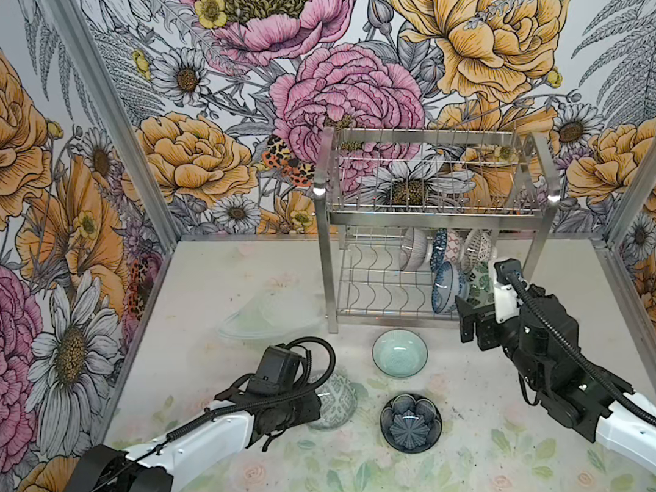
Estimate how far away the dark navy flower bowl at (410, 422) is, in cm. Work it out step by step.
Edge pixels: (389, 401), (432, 444)
Actual size ≈ 11.3 cm
Size in the image = √((432 − 389)² + (444 − 401)²) = 61 px
Focal length ≈ 460 px
Distance from the camera = focal length × actual size / size in the image = 460 × 11.3 / 61 = 85.2 cm
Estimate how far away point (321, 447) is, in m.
0.877
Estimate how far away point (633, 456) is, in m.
0.528
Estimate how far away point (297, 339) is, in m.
0.831
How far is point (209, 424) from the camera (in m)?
0.565
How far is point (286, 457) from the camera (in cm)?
86.7
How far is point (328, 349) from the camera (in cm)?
78.9
